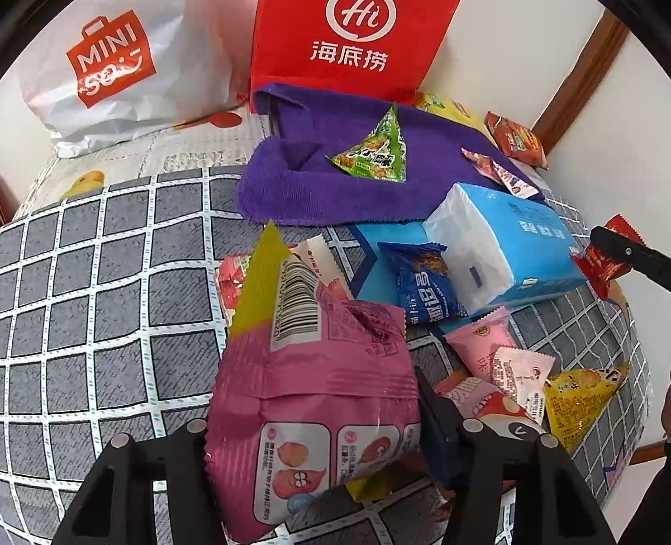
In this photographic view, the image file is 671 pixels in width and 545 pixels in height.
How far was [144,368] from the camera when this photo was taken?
0.362 feet

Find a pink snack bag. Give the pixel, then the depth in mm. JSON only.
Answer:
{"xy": [311, 392], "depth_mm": 70}

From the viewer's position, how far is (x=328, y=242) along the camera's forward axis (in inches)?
7.27

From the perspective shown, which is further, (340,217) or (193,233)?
(340,217)

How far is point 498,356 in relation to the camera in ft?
0.46

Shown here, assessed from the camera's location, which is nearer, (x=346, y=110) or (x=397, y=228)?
(x=397, y=228)

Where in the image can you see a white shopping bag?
[108, 62]

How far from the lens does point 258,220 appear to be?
0.18 meters

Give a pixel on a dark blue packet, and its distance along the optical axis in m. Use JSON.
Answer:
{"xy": [425, 283], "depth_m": 0.168}

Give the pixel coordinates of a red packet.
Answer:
[601,261]

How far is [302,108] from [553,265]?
0.28 metres

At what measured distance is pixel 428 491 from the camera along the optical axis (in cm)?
10.4

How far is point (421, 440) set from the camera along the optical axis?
0.267 feet

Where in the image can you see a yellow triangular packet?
(584, 402)

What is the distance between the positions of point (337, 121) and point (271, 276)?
0.919ft

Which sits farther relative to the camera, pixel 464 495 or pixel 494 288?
pixel 494 288

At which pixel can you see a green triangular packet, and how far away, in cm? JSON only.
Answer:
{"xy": [374, 152], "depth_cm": 21.7}

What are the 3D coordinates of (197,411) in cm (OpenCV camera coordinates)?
(-6.6, 6.5, 10.9)

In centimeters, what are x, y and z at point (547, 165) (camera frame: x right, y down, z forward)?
(51.9, -28.0, 50.2)

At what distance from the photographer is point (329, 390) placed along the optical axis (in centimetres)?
7.1

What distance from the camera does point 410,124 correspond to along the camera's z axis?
341mm

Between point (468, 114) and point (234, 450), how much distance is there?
55.0 centimetres

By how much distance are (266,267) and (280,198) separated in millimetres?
91
